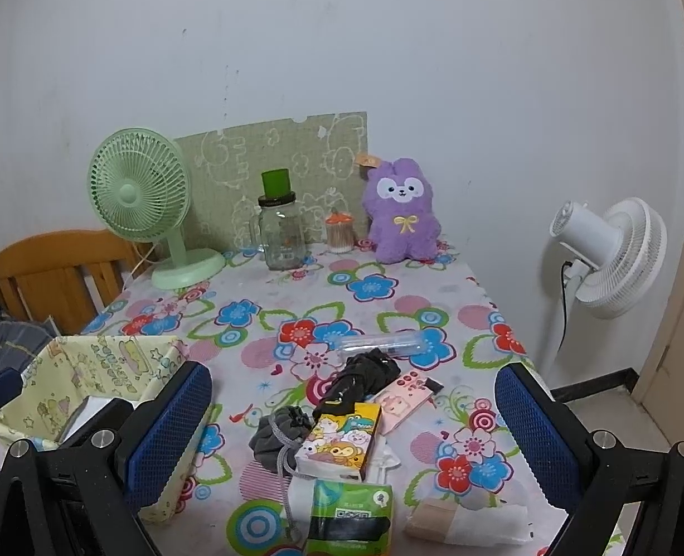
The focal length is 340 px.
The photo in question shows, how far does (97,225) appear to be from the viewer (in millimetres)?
765

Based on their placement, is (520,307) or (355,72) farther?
(520,307)

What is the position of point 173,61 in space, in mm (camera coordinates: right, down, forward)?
(-390, -490, 601)

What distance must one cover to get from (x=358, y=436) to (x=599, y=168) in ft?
2.947

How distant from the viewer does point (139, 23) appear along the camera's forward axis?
54.5 centimetres

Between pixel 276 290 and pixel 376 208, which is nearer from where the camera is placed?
pixel 276 290

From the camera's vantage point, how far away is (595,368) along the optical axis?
1000mm

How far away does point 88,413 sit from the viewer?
1.030 ft

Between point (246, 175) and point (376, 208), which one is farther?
point (246, 175)

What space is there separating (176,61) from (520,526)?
3.094 feet

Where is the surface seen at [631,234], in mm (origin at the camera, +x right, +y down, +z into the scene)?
(606, -86, 528)

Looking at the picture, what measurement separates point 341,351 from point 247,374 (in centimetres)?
11.9

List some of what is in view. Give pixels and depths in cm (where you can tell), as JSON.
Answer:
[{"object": "clear pen case", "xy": [383, 346]}, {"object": "purple plush bunny", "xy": [403, 212], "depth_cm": 62.9}, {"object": "grey drawstring pouch", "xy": [280, 435], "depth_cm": 25.8}, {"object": "cartoon tissue pack", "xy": [342, 440], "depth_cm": 24.2}, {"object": "green cup", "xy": [276, 183], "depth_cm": 60.7}, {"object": "pink case", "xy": [406, 399], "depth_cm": 32.5}]

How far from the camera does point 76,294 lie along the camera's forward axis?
832 millimetres

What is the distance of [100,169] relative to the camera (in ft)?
1.600

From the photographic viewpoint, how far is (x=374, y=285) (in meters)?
0.571

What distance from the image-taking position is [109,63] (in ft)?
1.916

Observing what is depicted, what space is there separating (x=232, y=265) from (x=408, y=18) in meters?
0.661
